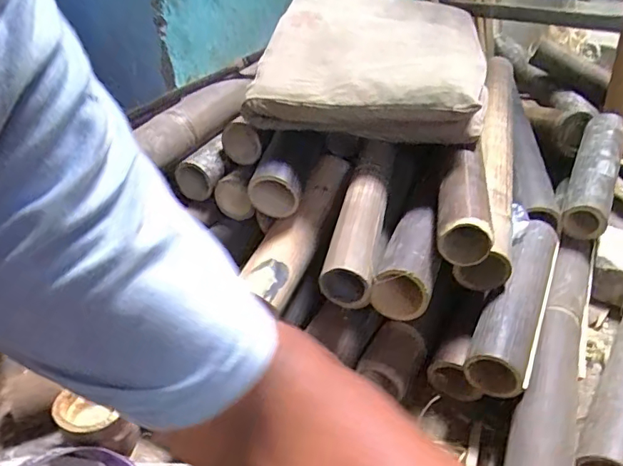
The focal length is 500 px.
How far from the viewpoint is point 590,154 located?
0.753 metres

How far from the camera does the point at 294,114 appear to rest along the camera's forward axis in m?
0.621

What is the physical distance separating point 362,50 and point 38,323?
1.888 ft

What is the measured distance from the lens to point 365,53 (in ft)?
2.159

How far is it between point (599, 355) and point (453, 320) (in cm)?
19.3

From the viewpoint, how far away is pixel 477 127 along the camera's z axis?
622 millimetres

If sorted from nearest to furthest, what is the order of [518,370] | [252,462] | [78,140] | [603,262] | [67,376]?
1. [78,140]
2. [67,376]
3. [252,462]
4. [518,370]
5. [603,262]

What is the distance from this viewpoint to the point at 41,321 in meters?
0.184

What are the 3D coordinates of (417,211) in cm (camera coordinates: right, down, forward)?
(12.7, -2.5, 60.1)

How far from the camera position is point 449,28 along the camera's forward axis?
0.738m

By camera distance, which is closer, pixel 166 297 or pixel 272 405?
pixel 166 297

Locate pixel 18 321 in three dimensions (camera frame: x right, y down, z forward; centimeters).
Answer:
(-10.5, 3.2, 18.6)

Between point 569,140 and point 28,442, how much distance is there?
36.76 inches

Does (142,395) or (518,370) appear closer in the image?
(142,395)

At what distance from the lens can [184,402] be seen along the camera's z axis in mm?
210

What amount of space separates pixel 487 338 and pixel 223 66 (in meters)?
0.602

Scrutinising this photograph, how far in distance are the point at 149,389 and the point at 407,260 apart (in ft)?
1.211

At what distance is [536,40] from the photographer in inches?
42.69

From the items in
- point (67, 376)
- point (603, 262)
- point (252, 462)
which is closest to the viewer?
point (67, 376)

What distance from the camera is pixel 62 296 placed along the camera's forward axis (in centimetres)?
18.0

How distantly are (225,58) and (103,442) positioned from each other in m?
0.611

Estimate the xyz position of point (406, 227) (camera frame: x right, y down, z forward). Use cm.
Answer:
(11.0, -0.6, 57.9)
